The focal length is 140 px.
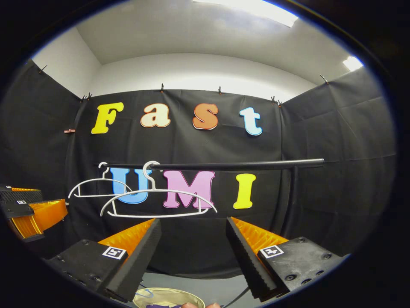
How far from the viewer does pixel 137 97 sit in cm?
97.0

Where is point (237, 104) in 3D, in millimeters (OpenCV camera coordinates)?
(294, -480, 1095)

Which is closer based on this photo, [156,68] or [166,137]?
[166,137]

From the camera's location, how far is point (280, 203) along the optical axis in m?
0.954

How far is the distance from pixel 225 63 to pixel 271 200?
1927mm

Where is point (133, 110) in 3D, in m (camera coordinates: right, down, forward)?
(-0.567, -0.400, 0.939)

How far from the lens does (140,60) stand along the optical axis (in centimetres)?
129.5

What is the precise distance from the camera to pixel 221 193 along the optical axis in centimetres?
91.8

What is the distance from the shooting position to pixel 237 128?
1.041 metres

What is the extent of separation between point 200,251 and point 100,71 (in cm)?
258.0

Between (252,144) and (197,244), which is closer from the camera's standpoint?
(197,244)

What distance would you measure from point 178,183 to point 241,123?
715 mm

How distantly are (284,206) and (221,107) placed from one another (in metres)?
1.084

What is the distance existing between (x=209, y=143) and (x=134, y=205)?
0.740 metres

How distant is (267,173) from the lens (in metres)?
1.010

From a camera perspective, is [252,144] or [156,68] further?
[156,68]

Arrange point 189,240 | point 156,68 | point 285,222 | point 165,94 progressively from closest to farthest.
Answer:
1. point 285,222
2. point 189,240
3. point 165,94
4. point 156,68

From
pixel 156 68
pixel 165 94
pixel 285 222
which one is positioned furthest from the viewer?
pixel 156 68

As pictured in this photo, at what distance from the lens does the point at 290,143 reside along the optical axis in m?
1.031

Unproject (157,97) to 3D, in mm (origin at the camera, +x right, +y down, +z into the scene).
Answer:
(-391, -552, 1010)

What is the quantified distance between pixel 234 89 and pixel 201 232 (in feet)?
4.679

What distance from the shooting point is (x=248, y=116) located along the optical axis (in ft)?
3.540

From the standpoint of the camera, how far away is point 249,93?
3.978 feet
